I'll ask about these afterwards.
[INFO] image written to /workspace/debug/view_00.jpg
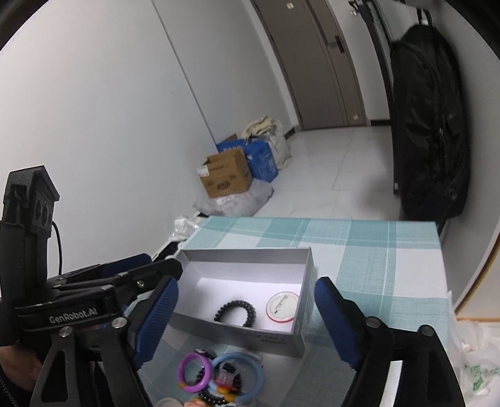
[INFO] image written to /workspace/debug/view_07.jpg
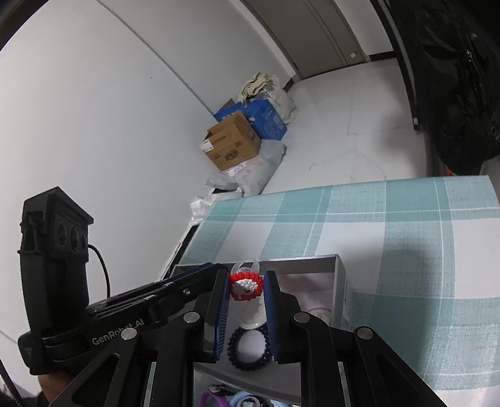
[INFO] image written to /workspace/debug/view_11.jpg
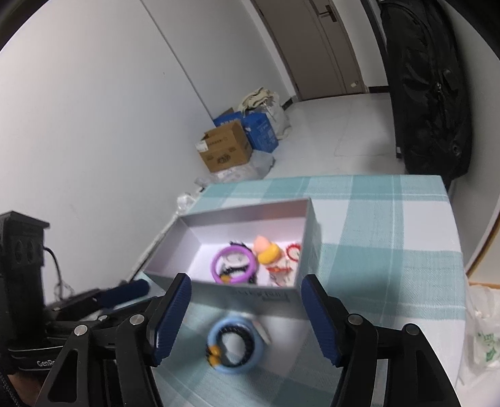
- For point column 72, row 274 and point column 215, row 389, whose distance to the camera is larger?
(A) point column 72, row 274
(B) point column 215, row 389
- A
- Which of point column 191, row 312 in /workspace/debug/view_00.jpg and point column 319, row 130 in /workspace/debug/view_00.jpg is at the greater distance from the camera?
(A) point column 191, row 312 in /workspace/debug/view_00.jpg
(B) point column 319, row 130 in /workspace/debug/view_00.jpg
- B
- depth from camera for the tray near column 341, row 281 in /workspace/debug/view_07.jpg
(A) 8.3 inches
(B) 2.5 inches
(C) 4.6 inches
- C
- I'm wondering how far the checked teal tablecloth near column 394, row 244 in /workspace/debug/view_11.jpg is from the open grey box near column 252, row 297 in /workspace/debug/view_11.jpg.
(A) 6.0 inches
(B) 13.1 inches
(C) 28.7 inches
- A
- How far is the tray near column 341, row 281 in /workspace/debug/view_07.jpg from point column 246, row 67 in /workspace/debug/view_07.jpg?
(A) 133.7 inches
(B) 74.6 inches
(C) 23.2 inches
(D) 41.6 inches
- B
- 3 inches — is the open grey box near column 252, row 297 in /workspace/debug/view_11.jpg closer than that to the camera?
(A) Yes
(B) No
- B
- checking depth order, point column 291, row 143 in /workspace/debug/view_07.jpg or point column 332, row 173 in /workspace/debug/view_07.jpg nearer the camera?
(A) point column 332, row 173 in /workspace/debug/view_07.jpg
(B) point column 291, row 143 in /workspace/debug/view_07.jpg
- A
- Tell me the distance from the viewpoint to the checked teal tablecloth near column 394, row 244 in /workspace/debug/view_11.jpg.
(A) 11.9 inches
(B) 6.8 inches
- B
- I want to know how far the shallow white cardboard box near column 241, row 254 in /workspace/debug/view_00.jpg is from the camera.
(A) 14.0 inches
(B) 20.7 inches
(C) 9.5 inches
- C
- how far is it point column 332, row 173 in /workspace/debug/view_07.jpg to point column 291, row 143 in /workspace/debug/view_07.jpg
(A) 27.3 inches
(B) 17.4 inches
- B
